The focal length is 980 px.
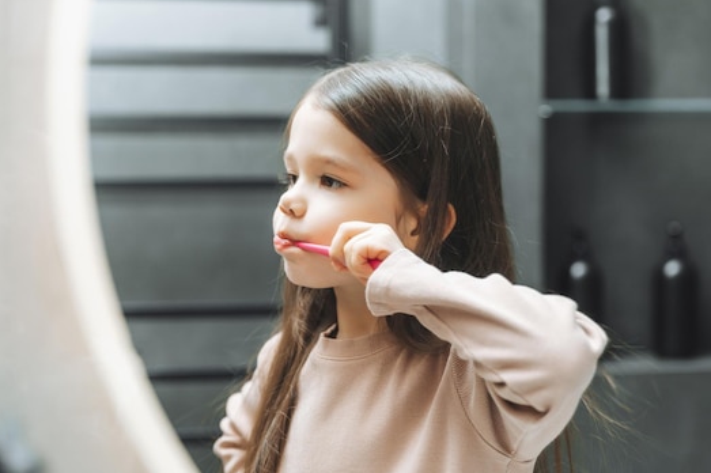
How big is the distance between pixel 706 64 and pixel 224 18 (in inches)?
29.2

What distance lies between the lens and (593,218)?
1.48 m

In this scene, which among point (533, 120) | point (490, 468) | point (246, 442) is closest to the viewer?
point (490, 468)

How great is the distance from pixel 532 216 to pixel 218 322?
1.76 ft

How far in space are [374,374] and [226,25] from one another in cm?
111

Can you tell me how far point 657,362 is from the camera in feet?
4.65

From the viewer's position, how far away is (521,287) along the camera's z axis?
454 mm

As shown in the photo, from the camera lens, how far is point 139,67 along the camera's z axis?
4.99ft

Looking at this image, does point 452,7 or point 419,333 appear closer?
point 419,333

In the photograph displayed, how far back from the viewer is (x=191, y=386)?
1.53 meters

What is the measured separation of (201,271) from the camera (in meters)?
1.56

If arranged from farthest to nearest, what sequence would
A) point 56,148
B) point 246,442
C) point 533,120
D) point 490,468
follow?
point 533,120 > point 246,442 > point 490,468 > point 56,148

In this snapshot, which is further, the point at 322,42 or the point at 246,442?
the point at 322,42

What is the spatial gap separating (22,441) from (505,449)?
0.86ft

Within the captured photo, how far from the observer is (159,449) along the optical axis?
0.89 ft

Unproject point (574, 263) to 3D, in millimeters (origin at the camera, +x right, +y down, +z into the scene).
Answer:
(320, 39, 1427)

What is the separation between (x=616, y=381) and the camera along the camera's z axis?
1.13 meters

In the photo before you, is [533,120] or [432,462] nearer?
[432,462]

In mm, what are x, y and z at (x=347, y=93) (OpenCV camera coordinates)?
(-4, -75, 512)

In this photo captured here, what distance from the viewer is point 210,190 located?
156 cm

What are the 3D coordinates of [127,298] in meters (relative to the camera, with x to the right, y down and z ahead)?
(-0.36, 0.10, 1.53)

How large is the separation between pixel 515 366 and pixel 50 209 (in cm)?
22

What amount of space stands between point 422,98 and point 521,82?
85 centimetres
